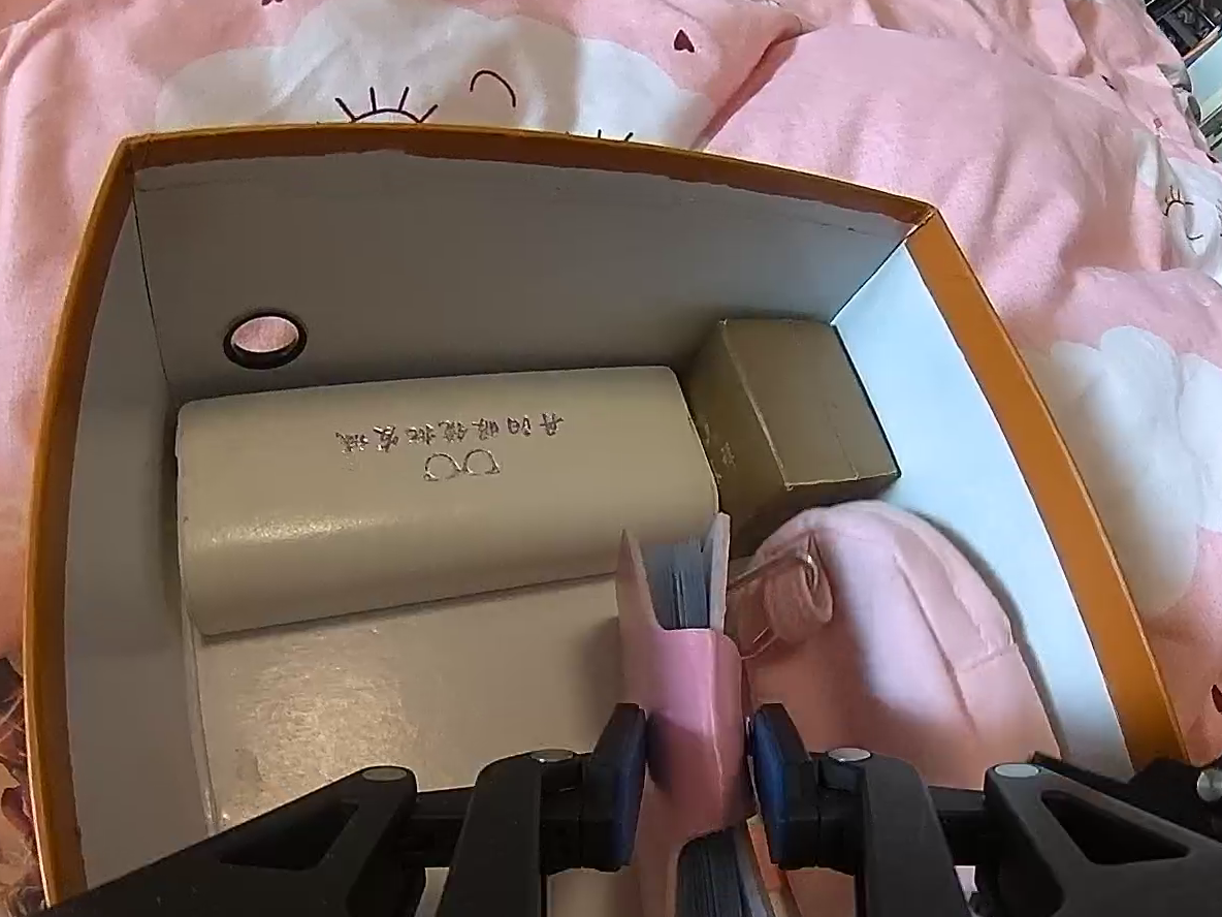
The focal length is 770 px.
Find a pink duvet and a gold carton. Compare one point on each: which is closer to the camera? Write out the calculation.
Pink duvet: at (1170, 387), depth ≈ 25.4 cm
Gold carton: at (792, 412), depth ≈ 21.2 cm
Compare the depths: 21.2 < 25.4
Closer: gold carton
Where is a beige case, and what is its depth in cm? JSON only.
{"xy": [436, 495], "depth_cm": 18.8}
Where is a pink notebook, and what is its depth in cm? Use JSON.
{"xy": [694, 708], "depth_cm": 12.8}
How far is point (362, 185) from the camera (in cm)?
13.4
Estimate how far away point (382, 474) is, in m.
0.184
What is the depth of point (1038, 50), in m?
0.547
